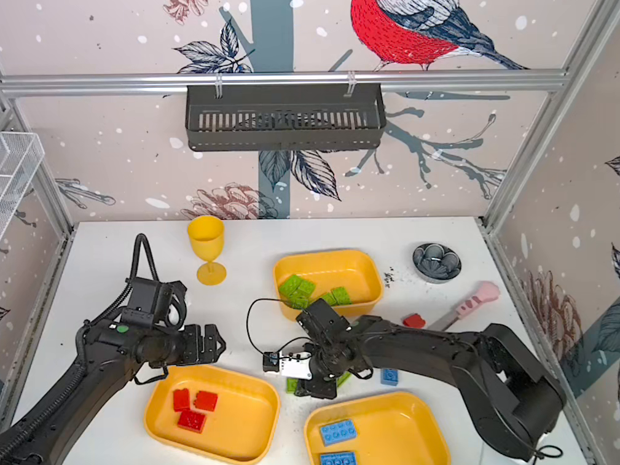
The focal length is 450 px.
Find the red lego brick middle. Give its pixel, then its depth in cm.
(203, 400), 90.7 cm
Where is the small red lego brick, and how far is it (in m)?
(180, 397), 0.917 m
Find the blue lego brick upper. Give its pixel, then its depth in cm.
(340, 462), 81.2 cm
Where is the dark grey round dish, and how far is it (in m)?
(433, 261), 1.133 m
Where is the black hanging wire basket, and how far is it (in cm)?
(217, 120), 97.2 cm
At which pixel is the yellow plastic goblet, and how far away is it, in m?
(206, 233), 1.056 m
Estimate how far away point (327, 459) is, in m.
0.820
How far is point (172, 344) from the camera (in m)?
0.726
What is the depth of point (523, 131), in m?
1.086
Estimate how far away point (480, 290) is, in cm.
108.3
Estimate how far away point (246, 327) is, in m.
0.803
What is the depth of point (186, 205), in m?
1.265
